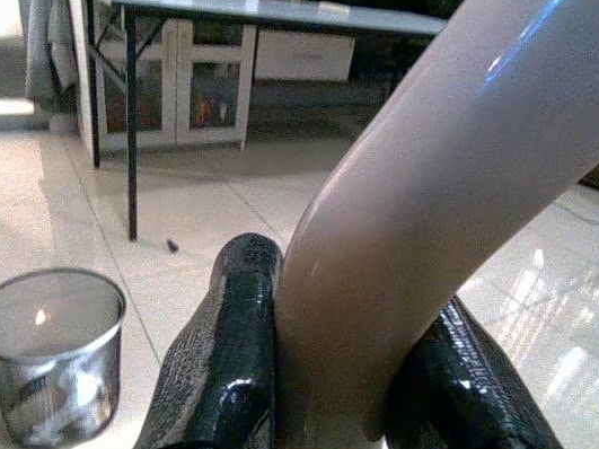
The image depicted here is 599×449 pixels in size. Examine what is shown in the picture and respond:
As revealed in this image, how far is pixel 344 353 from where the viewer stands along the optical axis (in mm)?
62

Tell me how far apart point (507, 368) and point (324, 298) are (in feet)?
0.084

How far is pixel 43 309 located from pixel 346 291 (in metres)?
0.917

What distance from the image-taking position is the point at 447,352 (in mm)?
59

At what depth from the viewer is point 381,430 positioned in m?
0.073

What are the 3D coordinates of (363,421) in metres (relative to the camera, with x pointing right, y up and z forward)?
(0.010, -0.030, 0.069)

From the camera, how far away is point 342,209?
0.189ft

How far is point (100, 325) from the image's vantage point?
0.835m

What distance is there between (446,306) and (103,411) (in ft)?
2.839

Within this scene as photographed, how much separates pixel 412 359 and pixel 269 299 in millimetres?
21

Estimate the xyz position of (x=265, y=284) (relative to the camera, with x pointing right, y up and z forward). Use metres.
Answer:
(-0.005, -0.009, 0.070)

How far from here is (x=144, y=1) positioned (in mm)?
1055

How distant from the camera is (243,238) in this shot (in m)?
0.101

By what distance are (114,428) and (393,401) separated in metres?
0.890

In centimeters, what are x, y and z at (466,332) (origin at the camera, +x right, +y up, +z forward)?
(2.2, -1.5, 6.3)

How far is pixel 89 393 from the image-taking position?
2.405 feet

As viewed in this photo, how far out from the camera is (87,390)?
0.726 meters
